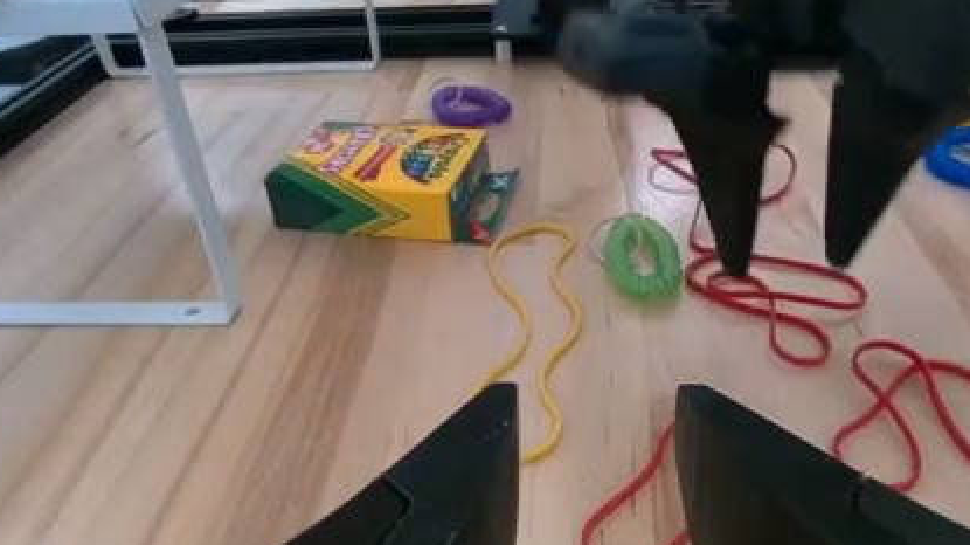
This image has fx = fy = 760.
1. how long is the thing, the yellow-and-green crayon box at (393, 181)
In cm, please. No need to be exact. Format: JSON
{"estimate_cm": 12}
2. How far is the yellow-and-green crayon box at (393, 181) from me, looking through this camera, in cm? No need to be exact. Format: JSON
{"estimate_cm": 36}
